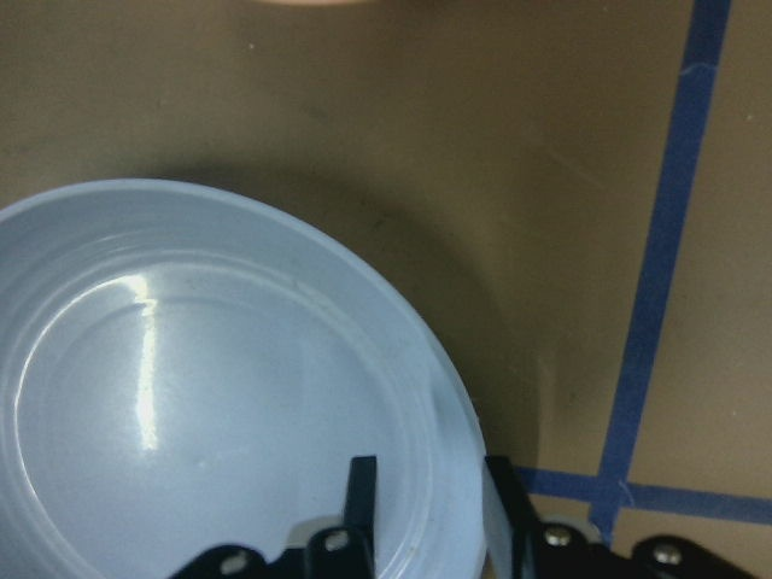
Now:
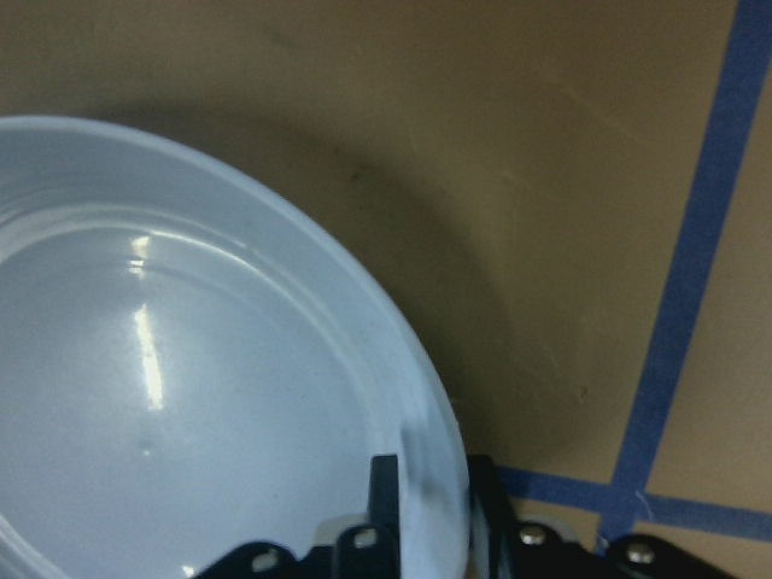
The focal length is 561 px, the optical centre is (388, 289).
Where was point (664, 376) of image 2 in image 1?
[637, 381]
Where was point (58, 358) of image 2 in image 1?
[119, 383]
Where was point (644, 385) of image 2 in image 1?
[621, 389]
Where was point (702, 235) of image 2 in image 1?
[661, 264]
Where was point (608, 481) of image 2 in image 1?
[595, 474]
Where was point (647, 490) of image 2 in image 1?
[628, 480]
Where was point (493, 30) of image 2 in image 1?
[489, 106]
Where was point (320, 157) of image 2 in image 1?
[349, 207]
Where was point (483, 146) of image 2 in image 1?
[482, 196]
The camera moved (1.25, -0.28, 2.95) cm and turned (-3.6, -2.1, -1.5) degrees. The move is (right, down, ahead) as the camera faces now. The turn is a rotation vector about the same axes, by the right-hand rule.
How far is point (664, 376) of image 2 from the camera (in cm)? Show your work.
Same point in image 1: (637, 381)
Lens distortion: small
With the camera's turn undone = (637, 381) rotated by (3.6, 2.1, 1.5) degrees = (658, 353)
Parallax in y = 353 - 376 = -23 px
Pixels from centre = 353 - 289 = 64 px
Depth = (focal length × move down - pixels from centre × move ahead) / parallax = (561 × (-0.28) - 64 × 2.95) / (-23) = (-157.08 - 188.8) / (-23) = -345.88 / (-23) = 15.0 cm
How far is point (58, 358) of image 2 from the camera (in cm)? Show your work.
Same point in image 1: (119, 383)
Lens distortion: small
With the camera's turn undone = (119, 383) rotated by (3.6, 2.1, 1.5) degrees = (144, 339)
Parallax in x = 144 - 58 = 86 px
Pixels from centre = 144 - 388 = -244 px
Depth = (focal length × move right - pixels from centre × move ahead) / parallax = (561 × 1.25 - (-244) × 2.95) / 86 = (701.25 - (-719.8)) / 86 = 1421.05 / 86 = 16.5 cm
